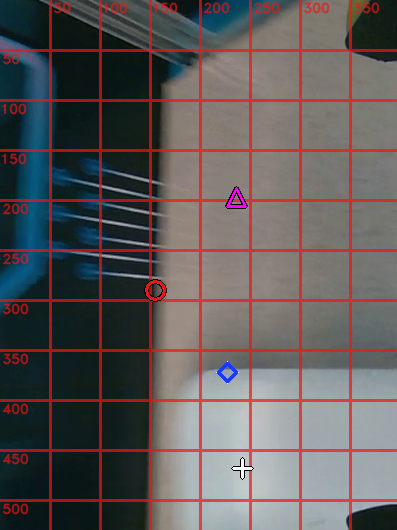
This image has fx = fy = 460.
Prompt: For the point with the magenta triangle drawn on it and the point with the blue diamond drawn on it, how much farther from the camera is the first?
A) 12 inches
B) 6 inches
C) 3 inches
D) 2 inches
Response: C

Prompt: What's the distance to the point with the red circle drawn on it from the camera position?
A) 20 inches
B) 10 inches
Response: A

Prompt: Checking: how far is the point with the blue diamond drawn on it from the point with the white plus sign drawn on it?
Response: 4 inches

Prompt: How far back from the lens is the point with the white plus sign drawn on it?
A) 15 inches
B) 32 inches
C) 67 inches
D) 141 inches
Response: A

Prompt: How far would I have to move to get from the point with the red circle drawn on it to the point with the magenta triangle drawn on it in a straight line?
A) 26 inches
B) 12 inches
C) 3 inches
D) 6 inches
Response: D

